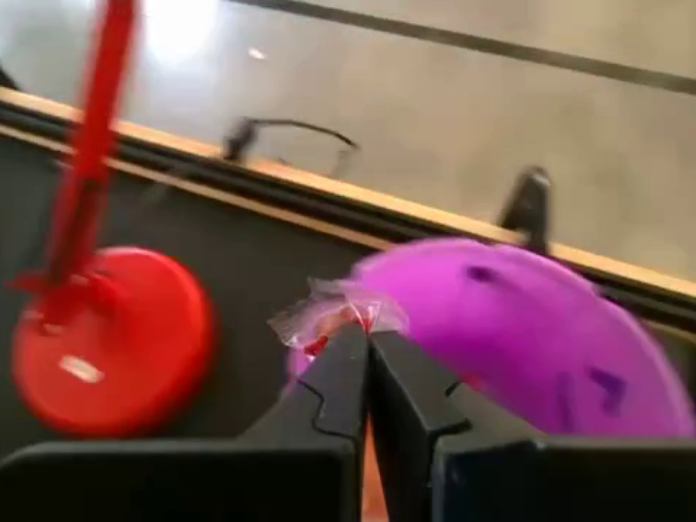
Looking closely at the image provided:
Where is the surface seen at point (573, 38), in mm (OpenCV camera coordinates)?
(833, -826, 1776)

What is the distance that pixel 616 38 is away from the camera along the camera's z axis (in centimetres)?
176.8

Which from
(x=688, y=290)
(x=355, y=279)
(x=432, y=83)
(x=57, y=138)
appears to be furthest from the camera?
(x=432, y=83)

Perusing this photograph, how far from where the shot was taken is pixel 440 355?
34.4 centimetres

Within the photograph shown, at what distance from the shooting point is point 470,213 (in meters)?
1.436

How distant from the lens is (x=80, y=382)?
0.327 m

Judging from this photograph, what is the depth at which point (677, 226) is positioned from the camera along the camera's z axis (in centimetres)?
140.4

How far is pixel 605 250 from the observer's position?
1.371m

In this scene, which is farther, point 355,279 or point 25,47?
point 25,47

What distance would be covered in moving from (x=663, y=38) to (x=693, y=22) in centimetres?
14.9

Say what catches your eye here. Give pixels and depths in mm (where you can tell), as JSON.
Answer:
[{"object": "purple basket", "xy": [534, 341], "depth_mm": 297}, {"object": "pink-wrapped candy", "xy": [338, 313]}]

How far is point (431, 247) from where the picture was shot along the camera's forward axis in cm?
25.3

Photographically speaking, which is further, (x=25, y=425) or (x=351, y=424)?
(x=25, y=425)

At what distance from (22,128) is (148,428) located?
348 millimetres

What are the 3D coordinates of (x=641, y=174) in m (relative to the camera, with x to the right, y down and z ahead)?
(0.905, -0.267, 1.490)

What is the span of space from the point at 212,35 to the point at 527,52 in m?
1.205

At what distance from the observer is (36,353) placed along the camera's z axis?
13.23 inches

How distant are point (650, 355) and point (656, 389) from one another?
0.016 m
